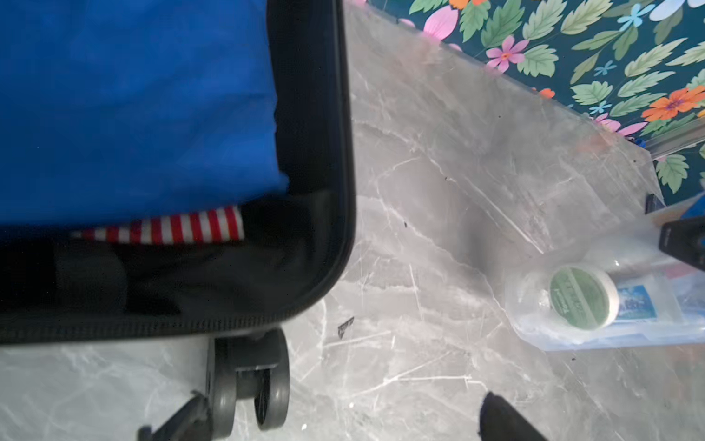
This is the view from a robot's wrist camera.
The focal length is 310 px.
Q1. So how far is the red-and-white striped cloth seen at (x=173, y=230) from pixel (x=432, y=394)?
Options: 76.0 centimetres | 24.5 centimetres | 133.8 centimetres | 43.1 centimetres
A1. 24.5 centimetres

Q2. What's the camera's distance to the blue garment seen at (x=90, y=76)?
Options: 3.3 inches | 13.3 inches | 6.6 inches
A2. 6.6 inches

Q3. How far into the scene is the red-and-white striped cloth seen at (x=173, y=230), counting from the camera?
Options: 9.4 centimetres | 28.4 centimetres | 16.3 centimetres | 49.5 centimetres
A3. 16.3 centimetres

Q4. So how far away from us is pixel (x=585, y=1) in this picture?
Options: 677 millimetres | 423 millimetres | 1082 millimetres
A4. 423 millimetres

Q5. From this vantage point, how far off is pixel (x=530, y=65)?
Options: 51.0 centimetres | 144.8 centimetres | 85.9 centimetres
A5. 51.0 centimetres

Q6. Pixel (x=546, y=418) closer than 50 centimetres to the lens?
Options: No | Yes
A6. Yes

